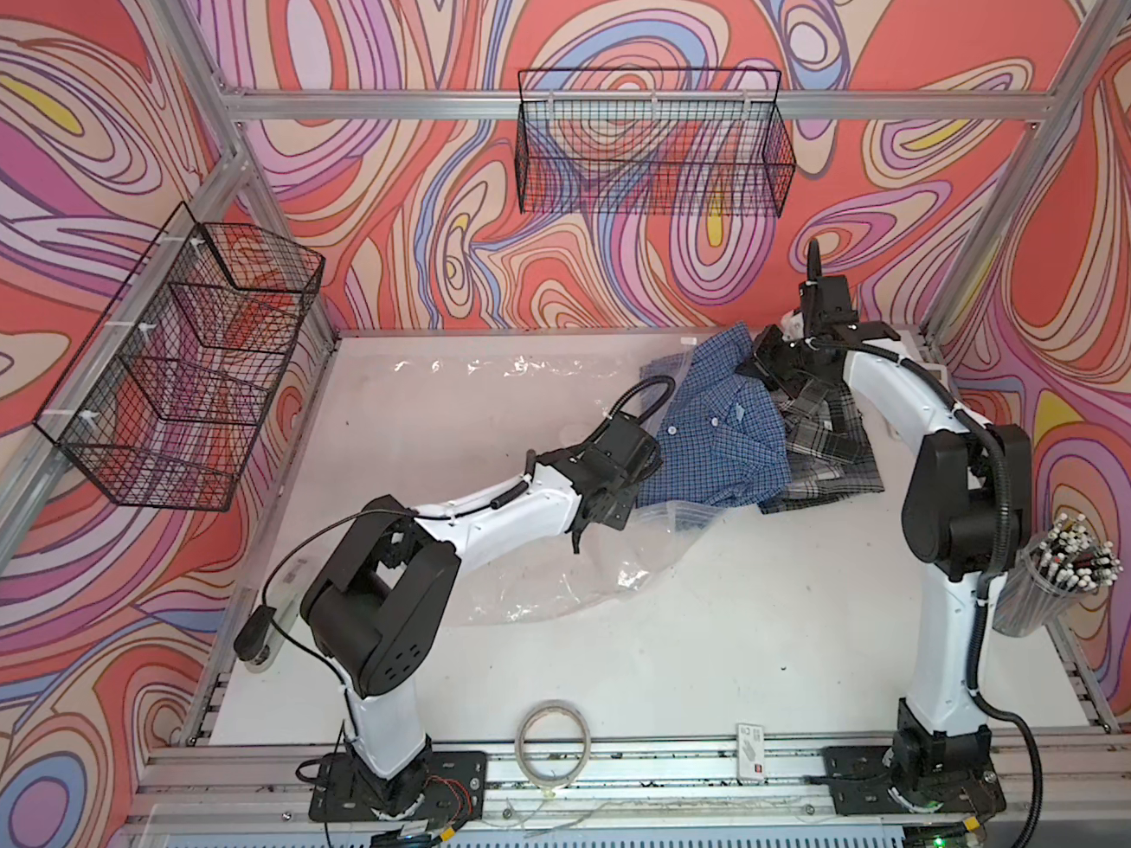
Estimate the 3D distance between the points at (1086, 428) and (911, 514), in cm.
45.2
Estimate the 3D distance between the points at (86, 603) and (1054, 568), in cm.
108.7
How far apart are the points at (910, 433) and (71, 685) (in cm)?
90.4
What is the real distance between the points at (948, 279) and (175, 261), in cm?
123.4
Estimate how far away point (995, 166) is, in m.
1.010
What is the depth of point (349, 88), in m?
0.910
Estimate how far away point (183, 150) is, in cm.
85.2
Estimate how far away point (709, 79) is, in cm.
91.1
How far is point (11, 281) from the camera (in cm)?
59.9
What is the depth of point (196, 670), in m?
0.865
